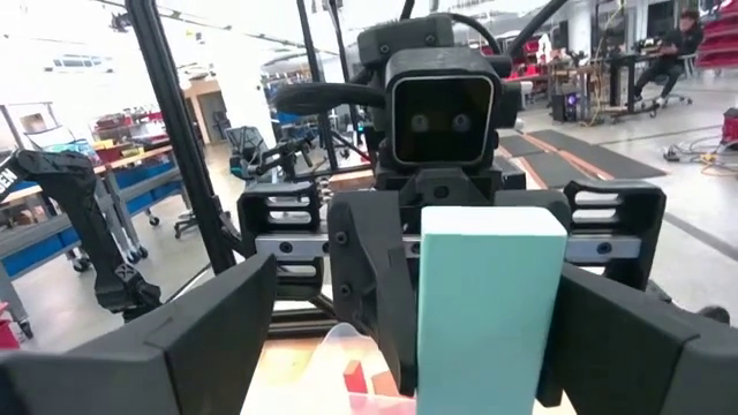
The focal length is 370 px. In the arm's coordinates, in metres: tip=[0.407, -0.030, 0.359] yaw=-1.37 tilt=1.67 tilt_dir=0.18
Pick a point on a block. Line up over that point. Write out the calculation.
Block: pixel (490, 306)
Going straight down, the gripper lands at: (409, 305)
Error right in the image ~ 0.018 m
Error up in the image ~ -0.024 m
Image right, in the arm's axes = (cos(yaw), sin(yaw)) = (cos(-1.37), sin(-1.37)) = (0.199, -0.980)
Image up, in the arm's axes = (-sin(yaw), cos(yaw)) = (0.980, 0.199)
Move = error right * image right + error up * image up = 0.018 * (0.199, -0.980) + (-0.024) * (0.980, 0.199) = (-0.020, -0.022) m
New position = tip + move = (0.407, -0.030) + (-0.020, -0.022) = (0.387, -0.052) m
Length of the move = sqrt((-0.020)**2 + (-0.022)**2) = 0.030 m
Lined up before moving (within 0.02 m)? 0.030 >= 0.02, so no
